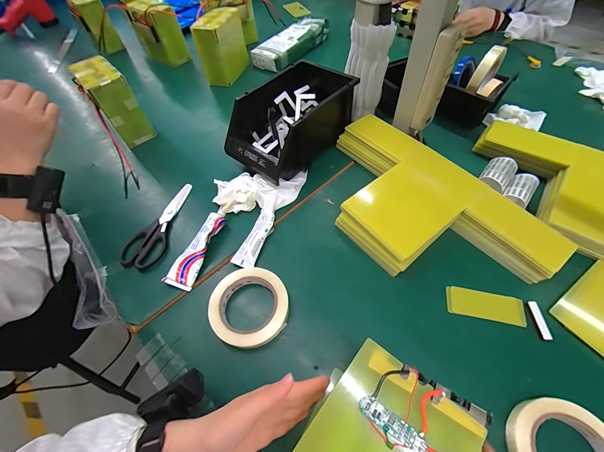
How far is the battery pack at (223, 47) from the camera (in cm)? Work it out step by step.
Edges: (212, 9), (229, 86)
True size ≈ 22.2 cm
Size in the image = √((229 − 212)² + (86 − 9)²) = 79 px
Focal length ≈ 270 px
Distance from the camera = focal length × true size / size in the image = 270 × 22.2 / 79 = 75.9 cm
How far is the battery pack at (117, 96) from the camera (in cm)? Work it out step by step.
Edges: (82, 59), (148, 140)
True size ≈ 24.2 cm
Size in the image = √((148 − 82)² + (140 − 59)²) = 104 px
Distance from the camera = focal length × true size / size in the image = 270 × 24.2 / 104 = 62.8 cm
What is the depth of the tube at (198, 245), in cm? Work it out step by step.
Edges: (234, 200), (171, 285)
True size ≈ 18.3 cm
Size in the image = √((234 − 171)² + (285 − 200)²) = 106 px
Distance from the camera = focal length × true size / size in the image = 270 × 18.3 / 106 = 46.6 cm
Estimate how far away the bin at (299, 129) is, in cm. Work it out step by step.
Edges: (323, 66), (255, 173)
True size ≈ 26.3 cm
Size in the image = √((323 − 255)² + (173 − 66)²) = 127 px
Distance from the camera = focal length × true size / size in the image = 270 × 26.3 / 127 = 55.9 cm
